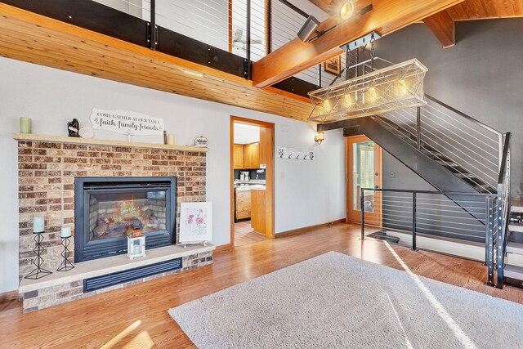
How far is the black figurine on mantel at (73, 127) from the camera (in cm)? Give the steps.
Endpoints: (73, 118), (74, 137)
True size ≈ 20.7 cm
Size in pixels = √((74 − 73)² + (137 − 118)²) = 19 px
Focal length ≈ 250 px
Depth = focal length × true size ÷ size in pixels = 250 × 20.7 ÷ 19 = 272.4 cm
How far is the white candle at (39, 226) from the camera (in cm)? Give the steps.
Endpoints: (38, 216), (38, 233)
True size ≈ 16.3 cm
Size in pixels = 233 − 216 = 17 px
Depth = focal length × true size ÷ size in pixels = 250 × 16.3 ÷ 17 = 239.7 cm
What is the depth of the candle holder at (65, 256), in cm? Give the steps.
Endpoints: (63, 237), (65, 271)
True size ≈ 36.5 cm
Size in pixels = √((65 − 63)² + (271 − 237)²) = 34 px
Depth = focal length × true size ÷ size in pixels = 250 × 36.5 ÷ 34 = 268.4 cm
